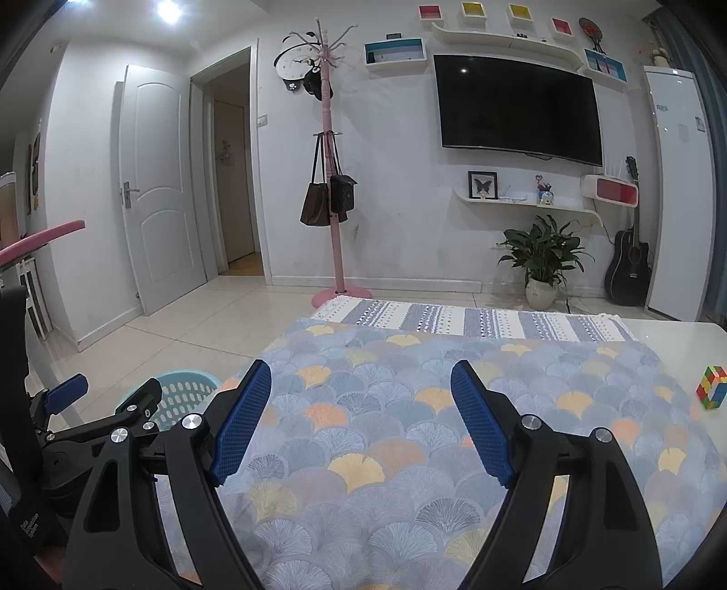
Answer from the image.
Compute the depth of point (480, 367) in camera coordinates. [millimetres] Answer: about 381 mm
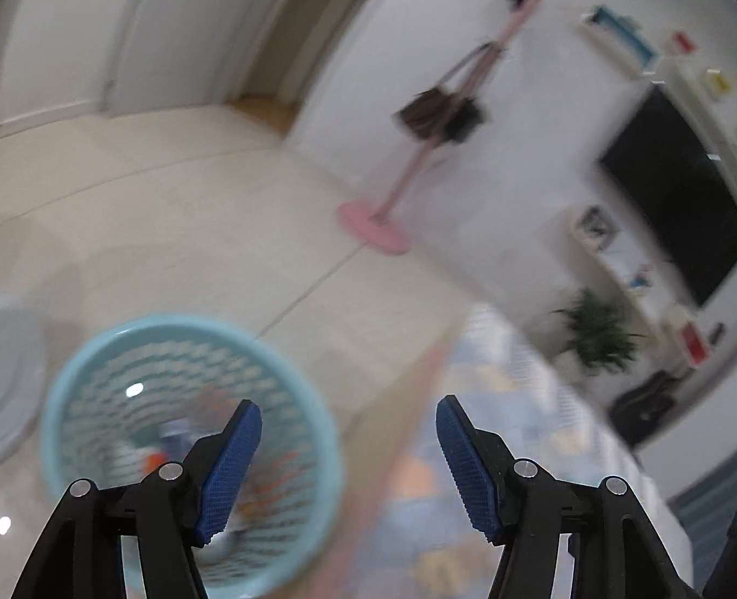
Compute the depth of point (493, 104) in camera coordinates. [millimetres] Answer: about 1290 mm
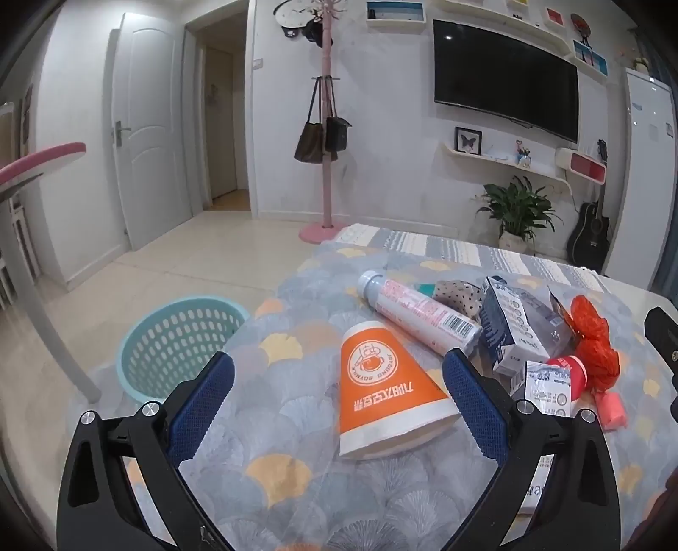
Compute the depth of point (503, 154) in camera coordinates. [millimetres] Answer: about 1309 mm
